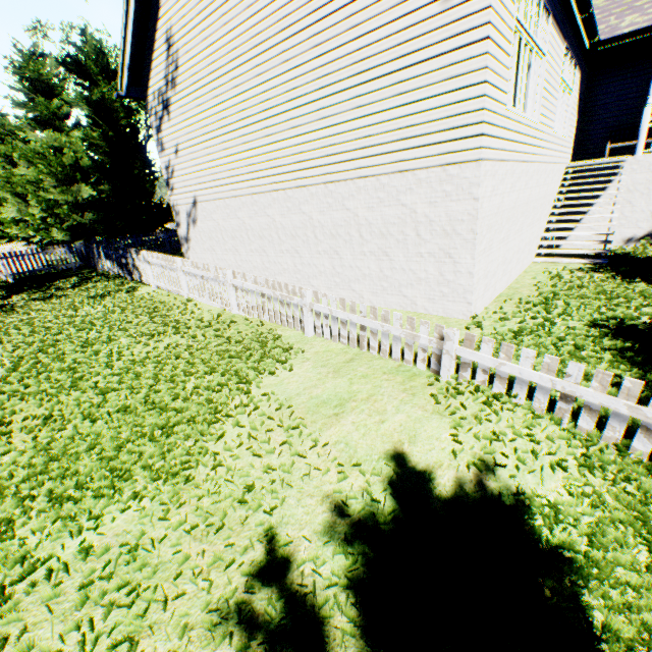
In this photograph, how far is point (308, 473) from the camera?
3131mm

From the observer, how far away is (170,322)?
7352 millimetres

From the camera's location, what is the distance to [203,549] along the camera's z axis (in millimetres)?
2502

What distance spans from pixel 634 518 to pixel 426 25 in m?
6.52

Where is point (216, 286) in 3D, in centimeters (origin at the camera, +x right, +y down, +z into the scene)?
(-273, -98, 814)

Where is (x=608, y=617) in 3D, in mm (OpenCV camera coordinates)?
(1790, 1848, 2064)

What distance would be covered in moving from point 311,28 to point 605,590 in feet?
27.9

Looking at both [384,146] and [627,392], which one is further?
[384,146]

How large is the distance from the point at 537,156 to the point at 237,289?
7941mm

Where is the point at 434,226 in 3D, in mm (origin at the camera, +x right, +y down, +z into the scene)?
(1928, -1765, 5793)

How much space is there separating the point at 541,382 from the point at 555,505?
1.13m

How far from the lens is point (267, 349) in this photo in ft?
17.7

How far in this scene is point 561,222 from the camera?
12.6 meters

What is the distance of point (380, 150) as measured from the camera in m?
5.95

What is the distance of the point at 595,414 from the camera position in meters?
3.12

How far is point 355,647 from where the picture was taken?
1.98m

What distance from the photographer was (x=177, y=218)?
449 inches

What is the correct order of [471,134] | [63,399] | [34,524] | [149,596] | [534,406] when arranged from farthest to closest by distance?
[471,134]
[63,399]
[534,406]
[34,524]
[149,596]

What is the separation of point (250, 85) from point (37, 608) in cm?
900

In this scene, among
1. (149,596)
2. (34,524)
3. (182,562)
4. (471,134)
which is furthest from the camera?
(471,134)

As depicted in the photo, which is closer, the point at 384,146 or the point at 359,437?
the point at 359,437

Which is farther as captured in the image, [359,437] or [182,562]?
[359,437]

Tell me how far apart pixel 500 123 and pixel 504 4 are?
1504 mm
